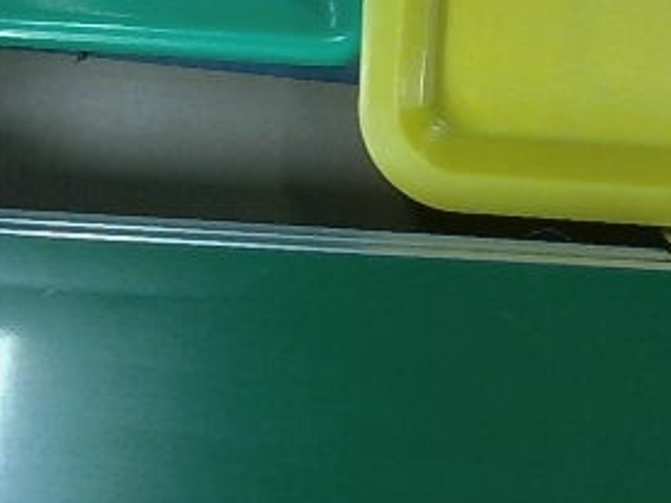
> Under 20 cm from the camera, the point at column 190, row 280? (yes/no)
No
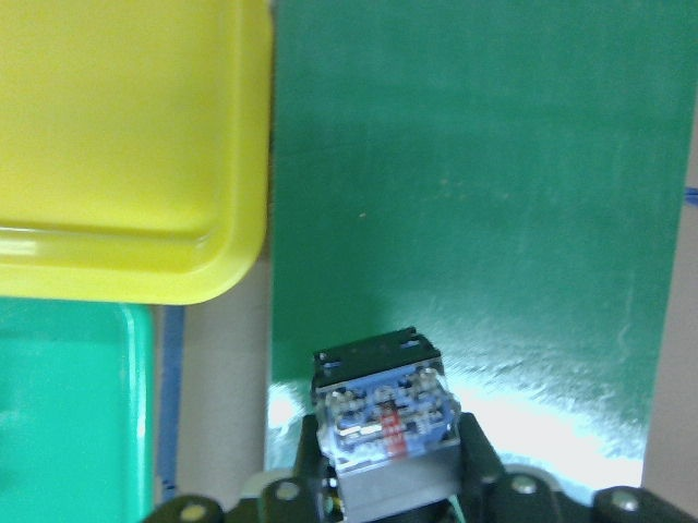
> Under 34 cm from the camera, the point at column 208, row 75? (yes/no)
Yes
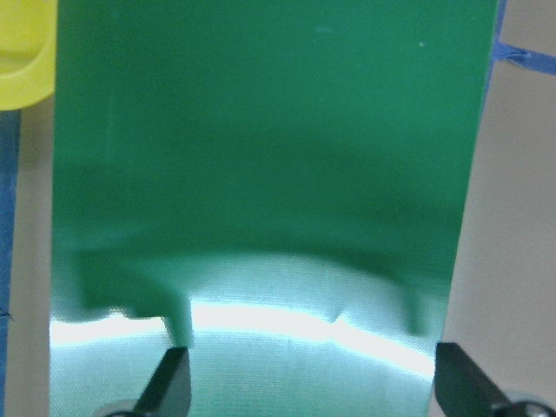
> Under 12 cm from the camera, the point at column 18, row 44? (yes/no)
No
